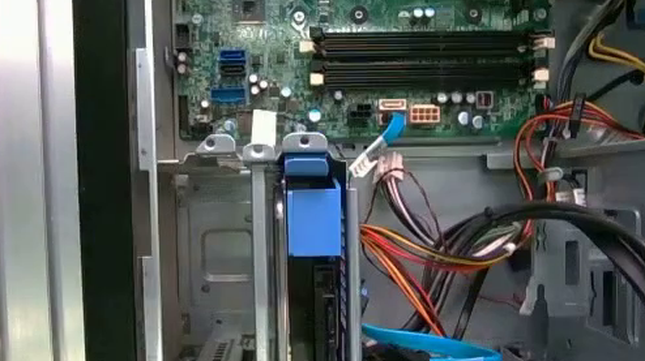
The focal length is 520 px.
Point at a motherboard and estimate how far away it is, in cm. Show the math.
Pixel: (337, 11)
Opposite edges: (175, 16), (550, 16)
Span in pixels = 550 − 175 = 375 px
Real span ≈ 24.3 cm
Distance = focal length × real span / span in pixels = 520 × 24.3 / 375 = 33.7 cm
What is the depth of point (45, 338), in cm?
36.1
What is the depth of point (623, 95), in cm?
34.5
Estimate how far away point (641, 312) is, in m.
0.247
